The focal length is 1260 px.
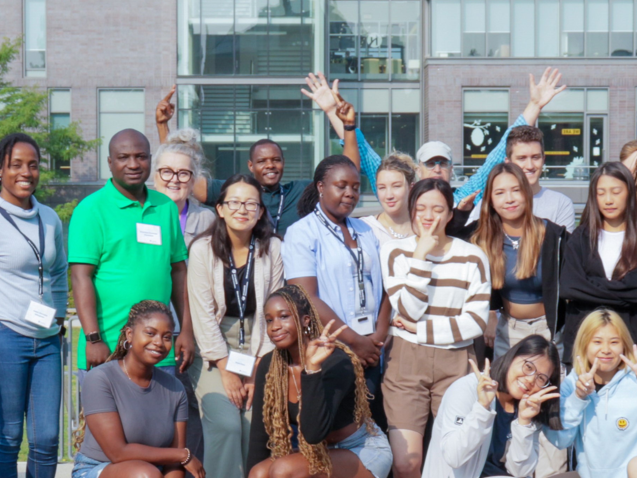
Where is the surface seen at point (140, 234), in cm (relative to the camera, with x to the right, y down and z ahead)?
(-89, -2, 628)

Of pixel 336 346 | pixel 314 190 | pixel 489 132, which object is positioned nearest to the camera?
pixel 336 346

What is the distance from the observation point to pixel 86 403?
5832 millimetres

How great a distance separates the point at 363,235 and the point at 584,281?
3.77 feet

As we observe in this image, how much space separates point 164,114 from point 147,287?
6.68 feet

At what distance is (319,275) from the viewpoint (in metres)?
6.32

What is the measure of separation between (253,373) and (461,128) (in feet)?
122

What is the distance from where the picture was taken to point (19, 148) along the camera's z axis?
6.30m

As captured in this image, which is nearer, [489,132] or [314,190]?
[314,190]

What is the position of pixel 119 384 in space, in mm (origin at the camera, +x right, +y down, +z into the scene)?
(-931, 679, 5879)

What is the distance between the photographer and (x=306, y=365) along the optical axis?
5.71 m

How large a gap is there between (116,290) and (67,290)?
56 centimetres

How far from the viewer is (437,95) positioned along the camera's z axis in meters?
42.7

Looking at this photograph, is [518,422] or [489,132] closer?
[518,422]

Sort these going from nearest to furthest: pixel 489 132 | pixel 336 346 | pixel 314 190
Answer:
1. pixel 336 346
2. pixel 314 190
3. pixel 489 132

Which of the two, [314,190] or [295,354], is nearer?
[295,354]

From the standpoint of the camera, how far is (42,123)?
39.5 meters

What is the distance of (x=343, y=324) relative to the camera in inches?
246

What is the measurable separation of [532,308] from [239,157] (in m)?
35.8

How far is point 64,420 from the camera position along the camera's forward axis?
30.5ft

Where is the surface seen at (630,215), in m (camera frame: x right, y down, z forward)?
(1.58, -0.12, 6.40)

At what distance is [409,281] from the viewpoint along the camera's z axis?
20.5 feet

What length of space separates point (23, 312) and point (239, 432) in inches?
47.9
